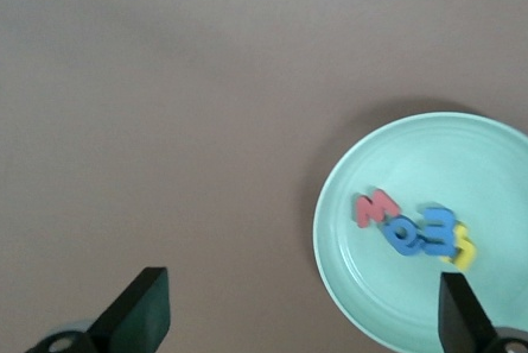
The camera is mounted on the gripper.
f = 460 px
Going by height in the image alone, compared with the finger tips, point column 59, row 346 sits lower.
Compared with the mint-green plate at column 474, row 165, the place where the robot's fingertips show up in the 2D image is lower.
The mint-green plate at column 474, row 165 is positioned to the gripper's right.
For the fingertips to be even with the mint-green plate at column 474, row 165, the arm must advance 193 mm.
